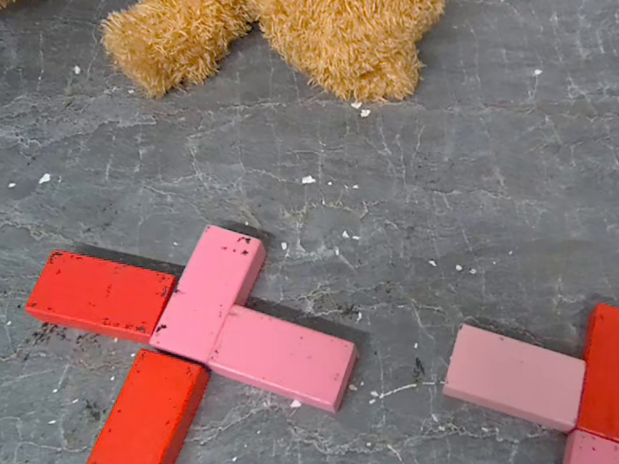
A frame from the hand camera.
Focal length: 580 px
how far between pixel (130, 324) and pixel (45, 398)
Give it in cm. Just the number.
4.9
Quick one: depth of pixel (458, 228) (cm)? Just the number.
29.6
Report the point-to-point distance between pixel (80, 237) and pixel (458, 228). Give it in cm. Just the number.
19.1
